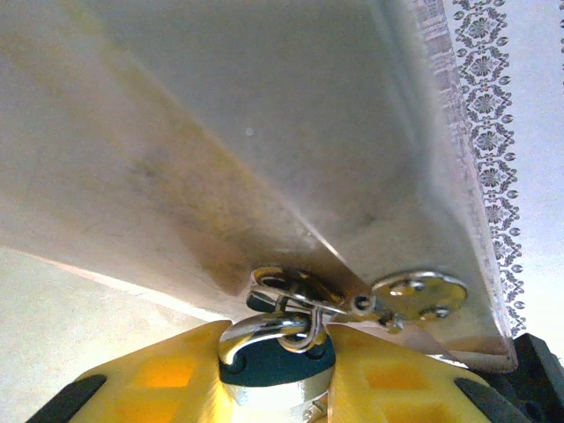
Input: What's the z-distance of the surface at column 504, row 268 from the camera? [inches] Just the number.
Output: 21.9
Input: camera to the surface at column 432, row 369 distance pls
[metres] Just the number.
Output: 0.067
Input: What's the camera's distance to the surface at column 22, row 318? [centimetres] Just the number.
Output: 9.4
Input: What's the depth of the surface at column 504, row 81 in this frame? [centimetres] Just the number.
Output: 53.4
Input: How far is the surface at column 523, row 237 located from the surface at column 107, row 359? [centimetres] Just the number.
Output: 61.6
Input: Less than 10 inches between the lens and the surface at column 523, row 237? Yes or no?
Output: No.
